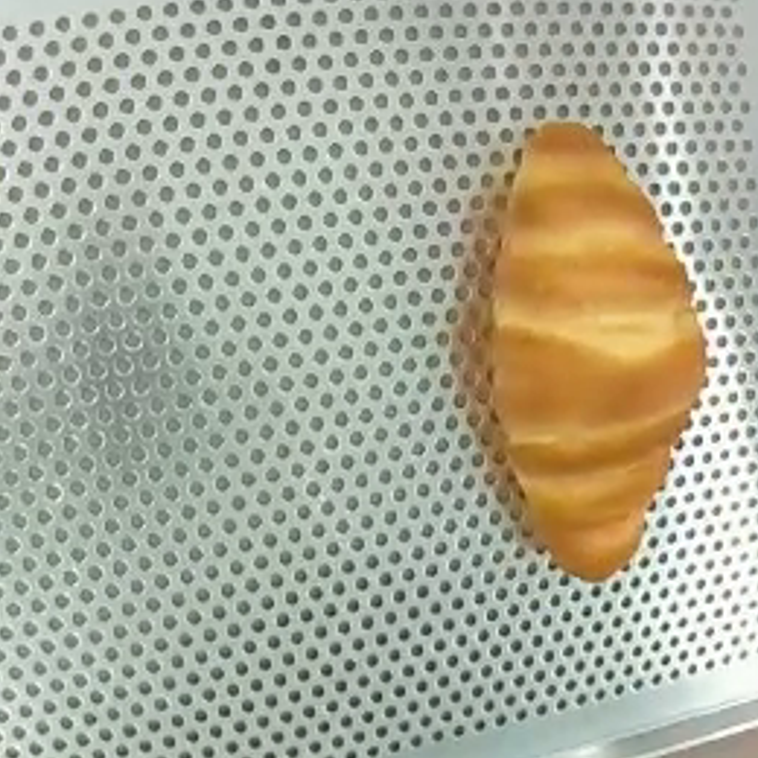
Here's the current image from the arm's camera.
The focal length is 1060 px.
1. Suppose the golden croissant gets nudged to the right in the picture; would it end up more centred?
No.
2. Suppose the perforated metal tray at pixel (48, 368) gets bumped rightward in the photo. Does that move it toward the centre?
Yes.
